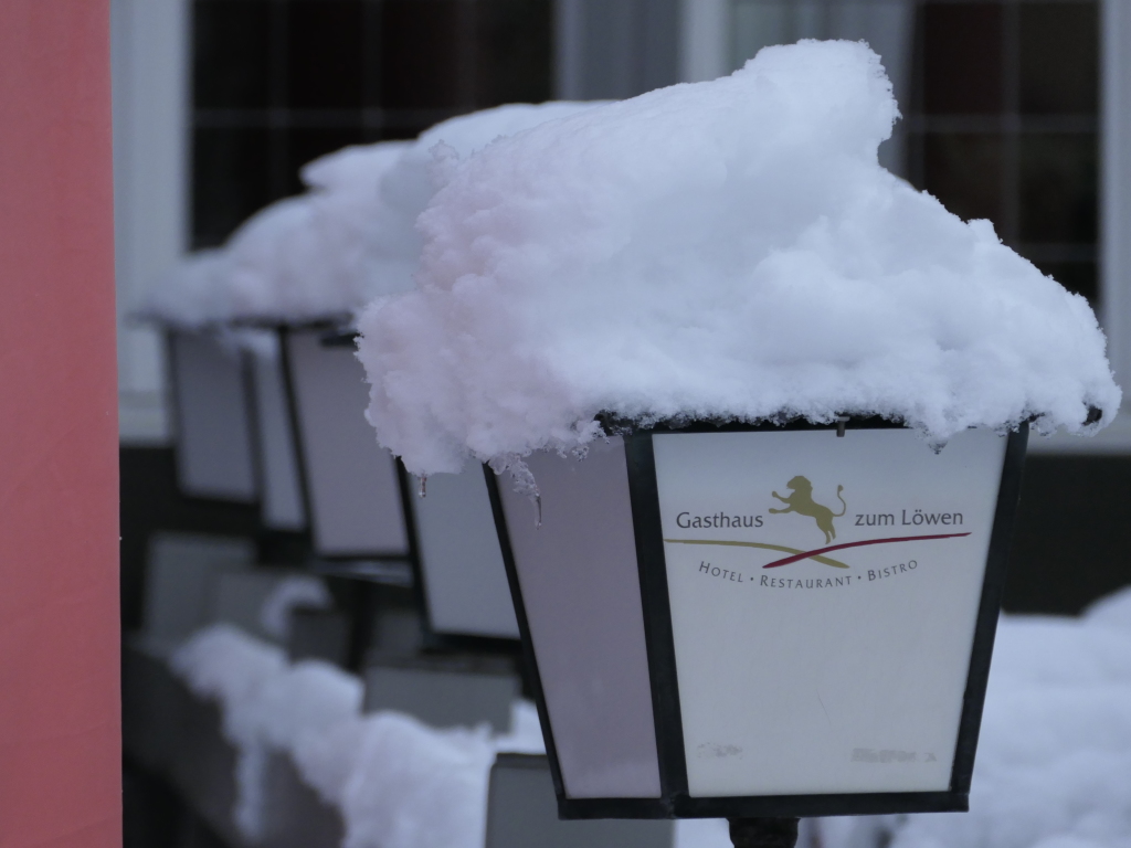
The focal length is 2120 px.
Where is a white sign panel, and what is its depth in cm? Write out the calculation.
Position in the image: (822, 603)
Edges: (799, 793), (849, 430)
Apparent size = √((849 - 799)² + (793 - 430)²) = 366 px
Physical size ≈ 21.1 cm
Depth = focal length × physical size / apparent size = 2120 × 21.1 / 366 = 122.2 cm
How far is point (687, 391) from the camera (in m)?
1.15
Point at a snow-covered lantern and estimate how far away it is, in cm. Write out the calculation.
Position in the image: (738, 437)
Edges: (653, 93), (834, 811)
Apparent size = √((834 - 653)² + (811 - 93)²) = 740 px
Physical size ≈ 42.2 cm
Depth = focal length × physical size / apparent size = 2120 × 42.2 / 740 = 120.9 cm
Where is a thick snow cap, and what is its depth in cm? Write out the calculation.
Position in the image: (716, 278)
Edges: (366, 313), (1084, 300)
Apparent size = √((1084 - 366)² + (313 - 300)²) = 718 px
Physical size ≈ 40.2 cm
Depth = focal length × physical size / apparent size = 2120 × 40.2 / 718 = 118.7 cm
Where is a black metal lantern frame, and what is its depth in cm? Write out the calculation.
Position in the image: (665, 657)
Edges: (529, 670), (991, 639)
Apparent size = √((991 - 529)² + (670 - 639)²) = 463 px
Physical size ≈ 26.8 cm
Depth = focal length × physical size / apparent size = 2120 × 26.8 / 463 = 122.7 cm
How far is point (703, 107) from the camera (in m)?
1.20
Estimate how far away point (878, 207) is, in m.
1.22
